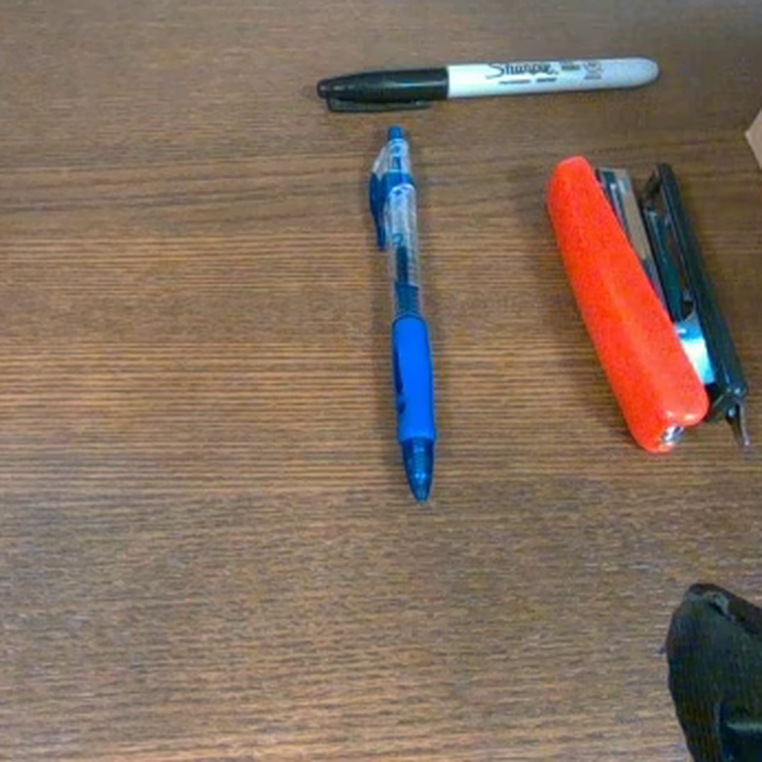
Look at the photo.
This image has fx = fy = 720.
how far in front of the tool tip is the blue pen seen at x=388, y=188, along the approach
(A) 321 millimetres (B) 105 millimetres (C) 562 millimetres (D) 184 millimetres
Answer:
(D)
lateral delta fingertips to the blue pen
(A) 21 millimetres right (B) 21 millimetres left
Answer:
(A)
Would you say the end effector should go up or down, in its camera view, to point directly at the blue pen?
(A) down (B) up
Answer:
(B)
